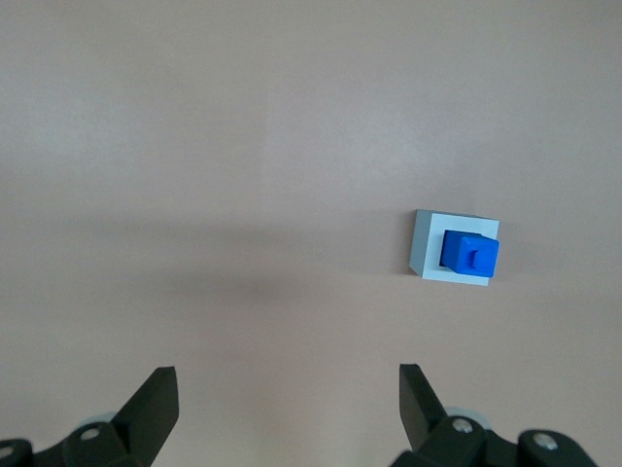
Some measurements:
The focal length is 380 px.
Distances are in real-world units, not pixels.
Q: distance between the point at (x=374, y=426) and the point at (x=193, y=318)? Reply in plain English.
They're about 13.7 inches apart.
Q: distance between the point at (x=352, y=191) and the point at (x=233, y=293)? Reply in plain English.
They're about 9.7 inches apart.
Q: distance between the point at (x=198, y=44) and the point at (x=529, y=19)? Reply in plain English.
They're about 18.8 inches apart.
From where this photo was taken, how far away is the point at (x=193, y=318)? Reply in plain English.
Depth: 23.7 inches.
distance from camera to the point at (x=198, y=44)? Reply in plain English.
It's about 21.3 inches away.
